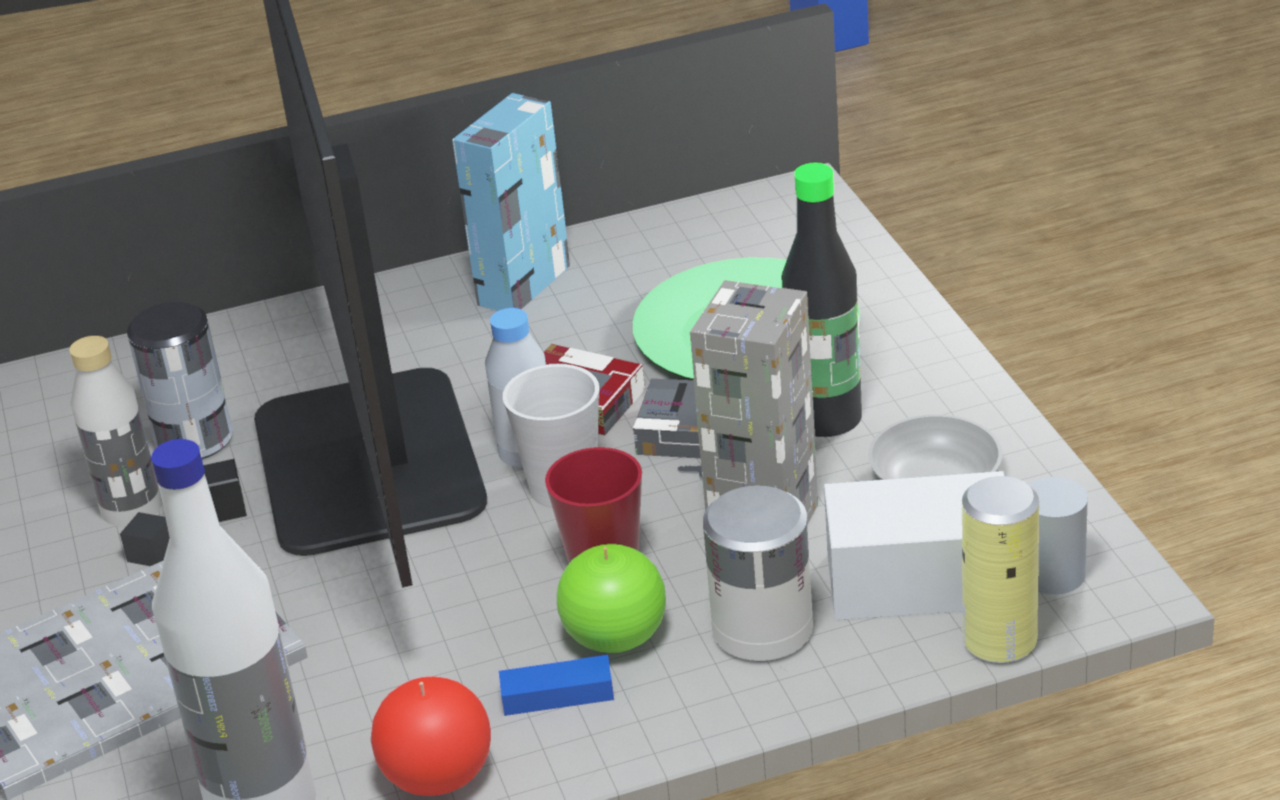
the camera and the bottle at column 828, row 302 less than 1 meter apart?
Answer: No.
From where the camera sits, does the point at column 1018, row 765 lie nearer than the block at column 556, row 685?
Answer: No.
Give the depth of the point at column 1064, row 533 relative to the camera.
Answer: Roughly 1.71 meters.
Which is nearest the camera out of the point at column 32, row 198 and the box at column 896, row 545?
Answer: That's the box at column 896, row 545.
